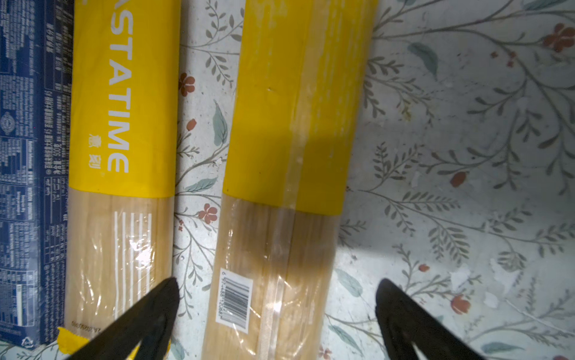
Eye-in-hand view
* **camera-to-plain yellow bag at (289, 124) distance (centimeters):** 12.0
* **the floral mat at (466, 156) camera distance (centimeters):** 13.1
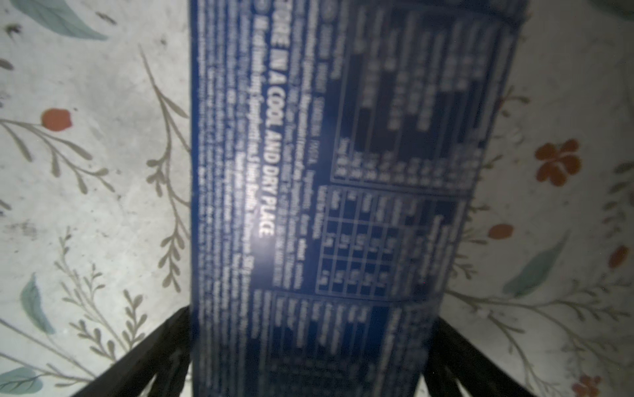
* **camera-to-spot at (243, 363) distance (centimeters):** 5.8
* **the spot at (448, 362) camera distance (centimeters):** 7.2
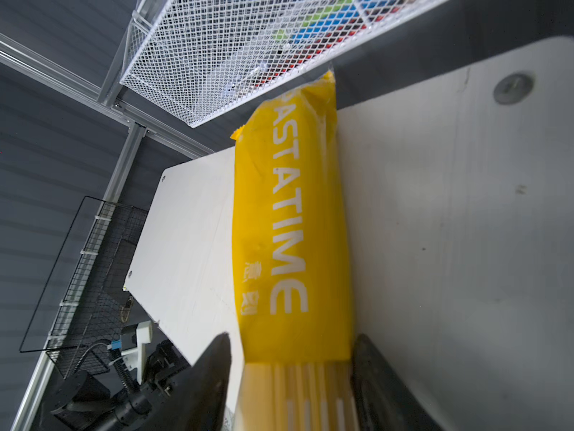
* **camera-to-yellow PASTATIME bag at (287, 242) distance (centimeters):** 10.5
* **the spot at (264, 340) camera distance (centimeters):** 9.4
